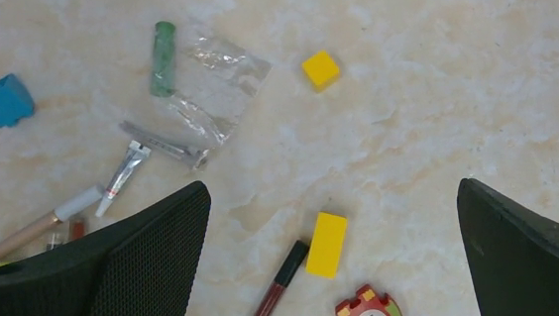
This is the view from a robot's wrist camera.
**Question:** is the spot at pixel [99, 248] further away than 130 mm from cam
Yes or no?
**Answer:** no

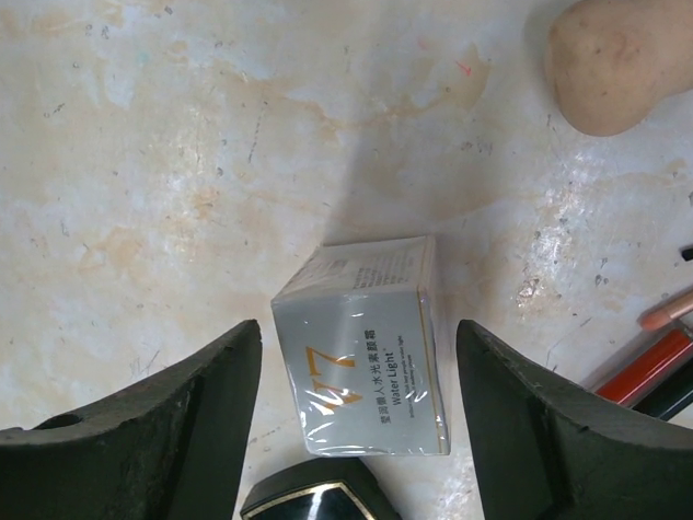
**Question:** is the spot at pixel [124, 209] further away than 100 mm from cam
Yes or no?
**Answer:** yes

